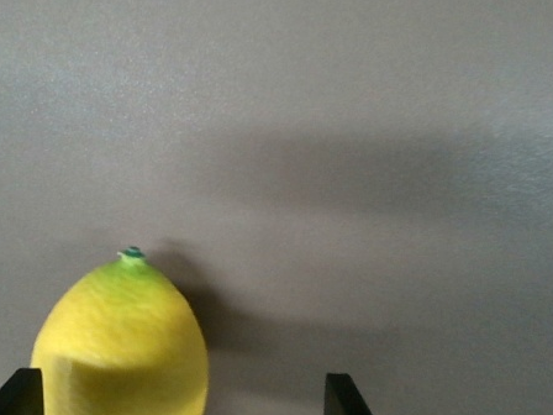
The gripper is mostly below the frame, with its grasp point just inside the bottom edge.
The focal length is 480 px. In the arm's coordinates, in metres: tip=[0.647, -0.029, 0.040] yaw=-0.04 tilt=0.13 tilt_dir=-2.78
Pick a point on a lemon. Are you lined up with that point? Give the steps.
Lemon: at (119, 351)
Where the gripper would land: (184, 396)
Error right in the picture ≈ -0.019 m
Error up in the picture ≈ 0.020 m
Picture right, in the arm's axes = (cos(yaw), sin(yaw)) = (cos(-0.04), sin(-0.04)) = (0.999, -0.040)
Picture up, in the arm's axes = (-sin(yaw), cos(yaw)) = (0.040, 0.999)
Move = error right × picture right + error up × picture up = -0.019 × (0.999, -0.040) + 0.020 × (0.040, 0.999) = (-0.018, 0.021) m
New position = tip + move = (0.647, -0.029) + (-0.018, 0.021) = (0.629, -0.008) m
Length of the move = √((-0.018)² + 0.021²) = 0.028 m
Lined up (within 0.02 m)? 0.028 ≥ 0.02, so no
